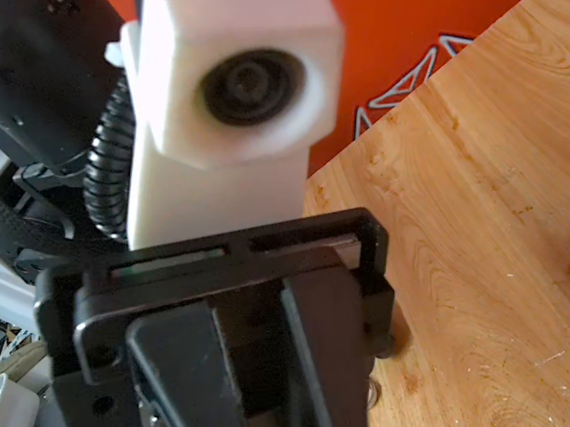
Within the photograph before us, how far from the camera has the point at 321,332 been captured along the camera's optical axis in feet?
0.442

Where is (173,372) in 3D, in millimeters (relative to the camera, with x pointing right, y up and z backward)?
(-26, -36, -126)

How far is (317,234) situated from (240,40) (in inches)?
3.39

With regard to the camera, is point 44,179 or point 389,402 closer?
point 44,179

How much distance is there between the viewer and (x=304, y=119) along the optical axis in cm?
11.3

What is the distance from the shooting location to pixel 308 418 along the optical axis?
125 mm

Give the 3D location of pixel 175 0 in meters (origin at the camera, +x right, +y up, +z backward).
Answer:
(-0.018, 0.033, -0.089)

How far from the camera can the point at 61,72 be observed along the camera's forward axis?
0.174 metres

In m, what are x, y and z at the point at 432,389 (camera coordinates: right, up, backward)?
(0.112, -0.125, -0.371)

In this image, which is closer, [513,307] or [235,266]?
[235,266]

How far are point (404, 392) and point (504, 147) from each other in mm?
235

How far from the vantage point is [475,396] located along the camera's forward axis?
34.5 centimetres

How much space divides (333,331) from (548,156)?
0.368 meters

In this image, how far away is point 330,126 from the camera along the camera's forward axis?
11.6 cm

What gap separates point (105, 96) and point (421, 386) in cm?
30.3

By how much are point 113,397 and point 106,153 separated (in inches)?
2.67

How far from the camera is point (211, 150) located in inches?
4.35

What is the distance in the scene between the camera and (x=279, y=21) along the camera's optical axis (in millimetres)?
92

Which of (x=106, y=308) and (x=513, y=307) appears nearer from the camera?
(x=106, y=308)

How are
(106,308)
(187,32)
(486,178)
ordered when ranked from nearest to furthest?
(187,32) → (106,308) → (486,178)

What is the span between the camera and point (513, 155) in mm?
454

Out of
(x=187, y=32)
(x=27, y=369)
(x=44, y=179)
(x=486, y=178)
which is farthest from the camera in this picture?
(x=27, y=369)

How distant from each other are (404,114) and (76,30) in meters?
0.496
